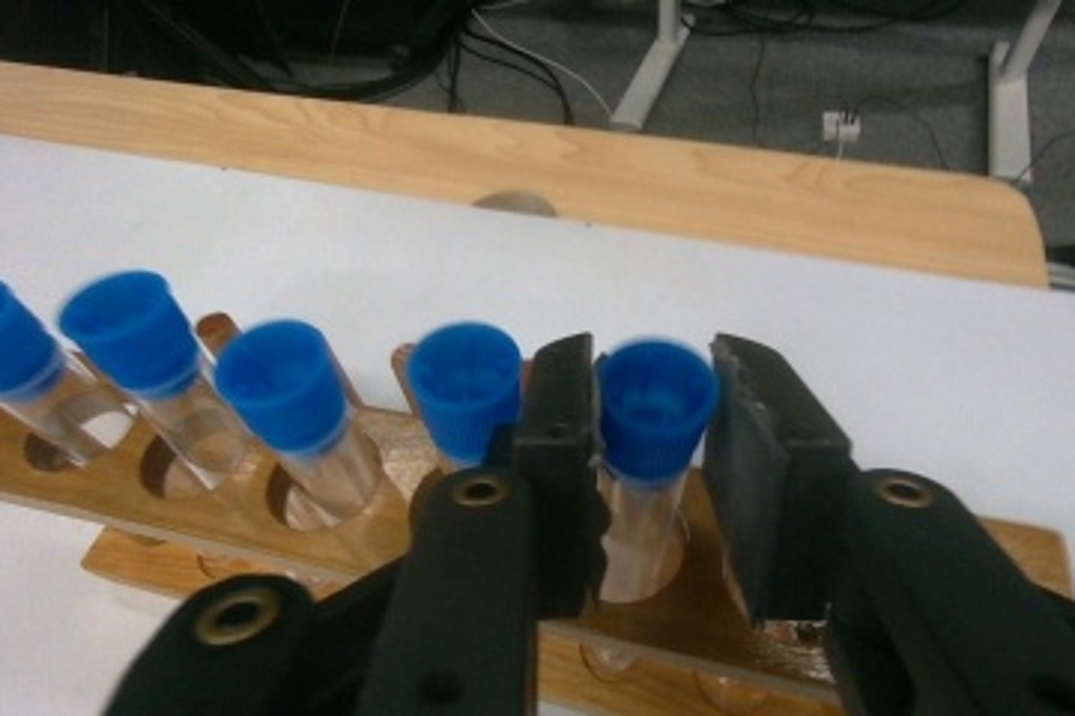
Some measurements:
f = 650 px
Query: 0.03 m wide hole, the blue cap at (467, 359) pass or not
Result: yes
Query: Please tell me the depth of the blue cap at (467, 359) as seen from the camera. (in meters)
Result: The depth of the blue cap at (467, 359) is 0.082 m.
